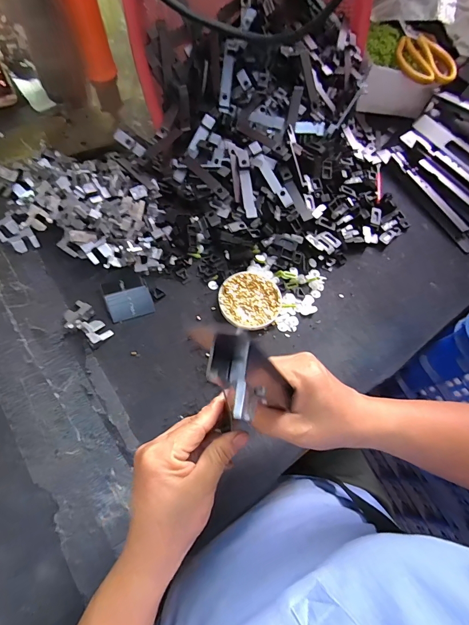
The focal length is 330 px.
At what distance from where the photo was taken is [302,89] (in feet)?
1.597

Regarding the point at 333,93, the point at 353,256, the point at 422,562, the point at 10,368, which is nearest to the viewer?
the point at 422,562

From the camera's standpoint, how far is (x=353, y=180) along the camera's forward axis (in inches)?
19.85

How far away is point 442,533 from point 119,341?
2.252 ft

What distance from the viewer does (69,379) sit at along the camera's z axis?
0.363 meters

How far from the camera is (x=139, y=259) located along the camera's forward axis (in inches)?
16.97

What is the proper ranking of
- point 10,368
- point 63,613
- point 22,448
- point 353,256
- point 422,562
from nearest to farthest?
point 422,562
point 63,613
point 22,448
point 10,368
point 353,256

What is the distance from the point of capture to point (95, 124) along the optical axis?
0.508 m

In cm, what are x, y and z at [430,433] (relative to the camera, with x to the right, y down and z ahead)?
(16.3, 10.1, 27.8)

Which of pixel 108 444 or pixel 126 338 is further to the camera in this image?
pixel 126 338

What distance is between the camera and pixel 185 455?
240mm

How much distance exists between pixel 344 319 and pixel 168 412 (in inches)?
9.51

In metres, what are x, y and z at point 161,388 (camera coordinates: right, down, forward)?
(-0.080, 0.083, 0.365)

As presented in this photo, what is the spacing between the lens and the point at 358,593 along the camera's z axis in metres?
0.222

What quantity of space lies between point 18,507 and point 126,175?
15.35 inches

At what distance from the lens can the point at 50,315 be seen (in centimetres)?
39.5

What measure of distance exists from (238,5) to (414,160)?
14.16 inches

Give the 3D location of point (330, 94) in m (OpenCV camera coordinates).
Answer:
(0.152, -0.345, 0.529)

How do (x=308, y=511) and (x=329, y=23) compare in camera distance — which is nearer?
(x=308, y=511)

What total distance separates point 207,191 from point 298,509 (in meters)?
0.408

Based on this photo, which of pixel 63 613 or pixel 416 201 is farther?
pixel 416 201

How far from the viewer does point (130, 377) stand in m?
0.370

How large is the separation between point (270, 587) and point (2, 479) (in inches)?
10.53
